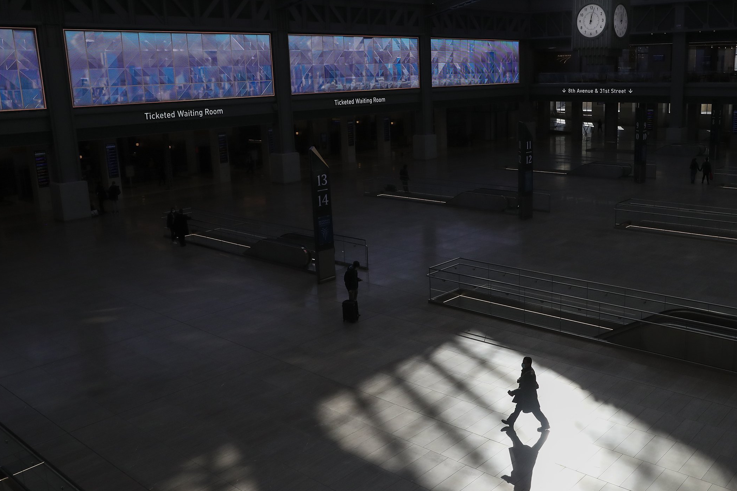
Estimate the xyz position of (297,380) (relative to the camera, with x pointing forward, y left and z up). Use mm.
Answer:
(13079, 1335, -2536)

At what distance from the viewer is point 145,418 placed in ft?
39.0

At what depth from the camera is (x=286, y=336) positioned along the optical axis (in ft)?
50.4

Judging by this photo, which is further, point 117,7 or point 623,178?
point 623,178

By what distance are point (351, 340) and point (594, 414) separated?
5539 mm

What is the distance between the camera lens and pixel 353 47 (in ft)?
133

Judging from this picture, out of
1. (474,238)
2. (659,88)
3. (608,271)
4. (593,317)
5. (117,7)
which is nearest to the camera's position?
(593,317)

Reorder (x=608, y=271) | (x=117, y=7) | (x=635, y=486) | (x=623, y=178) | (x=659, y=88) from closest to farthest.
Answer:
(x=635, y=486), (x=608, y=271), (x=117, y=7), (x=623, y=178), (x=659, y=88)

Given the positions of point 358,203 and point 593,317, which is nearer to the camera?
point 593,317

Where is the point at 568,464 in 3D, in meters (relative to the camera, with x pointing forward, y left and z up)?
(9.84, -2.84, -3.10)

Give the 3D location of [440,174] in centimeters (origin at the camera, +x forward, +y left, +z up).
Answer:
(3801, -398, 388)

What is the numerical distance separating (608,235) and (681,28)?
92.6 ft

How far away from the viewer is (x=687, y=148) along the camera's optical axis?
145ft

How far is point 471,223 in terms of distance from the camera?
25.9 m

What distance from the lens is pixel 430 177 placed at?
37335 millimetres

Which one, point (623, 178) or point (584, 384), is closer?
point (584, 384)

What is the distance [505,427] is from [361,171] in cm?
3127

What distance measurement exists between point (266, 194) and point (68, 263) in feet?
43.0

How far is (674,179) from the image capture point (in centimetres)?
3449

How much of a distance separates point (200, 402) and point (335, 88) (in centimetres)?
3013

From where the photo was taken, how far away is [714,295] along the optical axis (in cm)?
1681

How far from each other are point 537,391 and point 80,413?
800cm

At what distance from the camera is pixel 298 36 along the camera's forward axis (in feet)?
123
